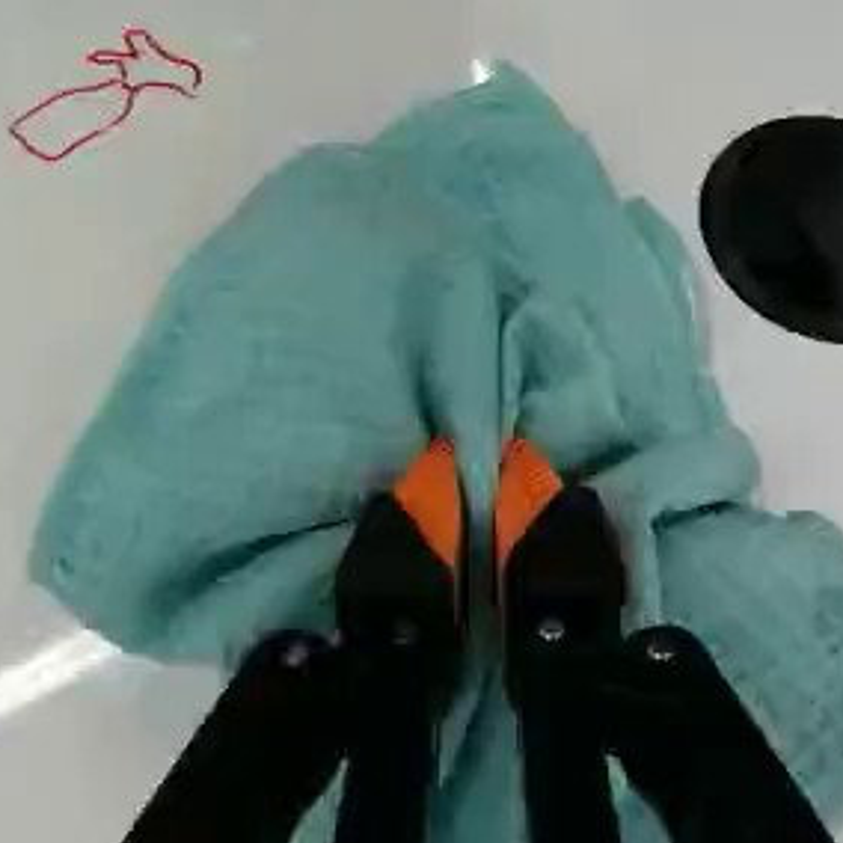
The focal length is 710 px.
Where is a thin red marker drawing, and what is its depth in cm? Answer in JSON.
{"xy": [87, 111], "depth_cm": 26.6}
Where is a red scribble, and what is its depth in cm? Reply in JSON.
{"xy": [140, 40], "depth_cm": 27.9}
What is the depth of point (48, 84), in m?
0.271
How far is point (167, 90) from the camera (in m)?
0.270
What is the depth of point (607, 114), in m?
0.265
